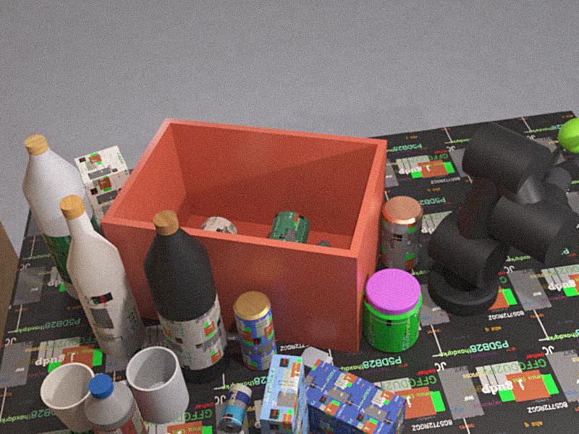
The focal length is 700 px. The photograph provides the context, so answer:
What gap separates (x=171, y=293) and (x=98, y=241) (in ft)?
0.474

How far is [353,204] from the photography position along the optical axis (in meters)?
1.219

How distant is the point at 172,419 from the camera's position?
1.028 m

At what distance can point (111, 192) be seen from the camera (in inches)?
45.35

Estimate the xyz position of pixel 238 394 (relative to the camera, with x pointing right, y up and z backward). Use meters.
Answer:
(-0.074, -0.257, -1.018)

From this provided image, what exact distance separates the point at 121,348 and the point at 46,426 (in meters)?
0.155

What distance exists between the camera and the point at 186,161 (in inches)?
49.16

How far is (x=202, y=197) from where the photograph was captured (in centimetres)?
130.3

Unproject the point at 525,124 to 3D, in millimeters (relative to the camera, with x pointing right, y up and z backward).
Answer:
(497, 196, -1483)

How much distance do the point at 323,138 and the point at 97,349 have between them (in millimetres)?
499

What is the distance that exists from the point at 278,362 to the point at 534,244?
1.323 ft

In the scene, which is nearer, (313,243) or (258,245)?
(258,245)

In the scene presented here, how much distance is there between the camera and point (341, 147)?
1137 mm

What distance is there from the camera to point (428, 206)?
1.322 m

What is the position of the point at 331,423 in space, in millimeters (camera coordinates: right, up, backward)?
(56, -280, -952)

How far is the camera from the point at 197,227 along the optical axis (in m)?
1.318

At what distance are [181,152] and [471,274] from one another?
53.6 cm

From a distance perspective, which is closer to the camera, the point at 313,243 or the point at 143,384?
the point at 143,384

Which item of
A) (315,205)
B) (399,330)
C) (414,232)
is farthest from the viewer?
(315,205)

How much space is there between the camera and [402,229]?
1.135 meters

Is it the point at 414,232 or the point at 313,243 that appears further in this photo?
the point at 313,243

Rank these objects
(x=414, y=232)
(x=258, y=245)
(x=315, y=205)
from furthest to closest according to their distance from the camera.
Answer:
(x=315, y=205) → (x=414, y=232) → (x=258, y=245)

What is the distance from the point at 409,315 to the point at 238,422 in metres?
0.290
